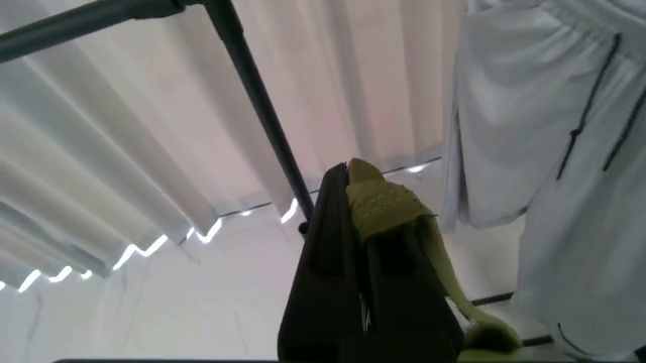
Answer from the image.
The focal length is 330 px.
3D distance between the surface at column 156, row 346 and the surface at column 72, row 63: 3.4 feet
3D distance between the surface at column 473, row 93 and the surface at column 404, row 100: 2.3 feet
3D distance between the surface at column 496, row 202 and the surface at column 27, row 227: 5.4 feet
